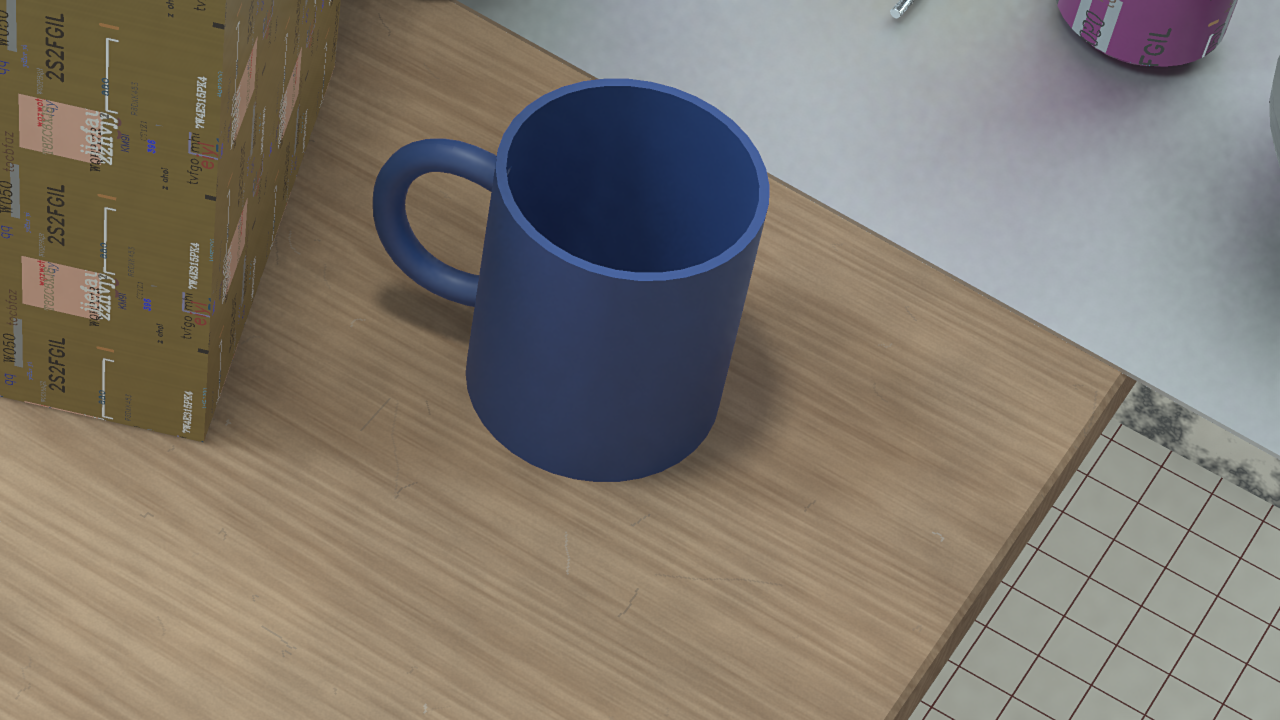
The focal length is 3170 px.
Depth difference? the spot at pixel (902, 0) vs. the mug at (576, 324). 19.4 centimeters.
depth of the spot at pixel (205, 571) 90.7 centimeters.
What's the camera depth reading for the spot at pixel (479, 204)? 101.4 centimeters.
